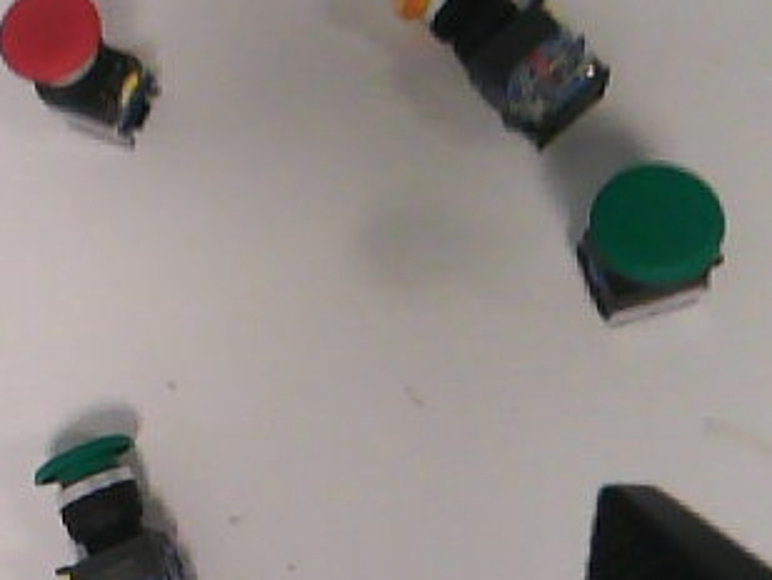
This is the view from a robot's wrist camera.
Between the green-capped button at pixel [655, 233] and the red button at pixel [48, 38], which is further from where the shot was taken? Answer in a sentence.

The red button is the more distant one.

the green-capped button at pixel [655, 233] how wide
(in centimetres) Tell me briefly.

Looks like 3.7 cm.

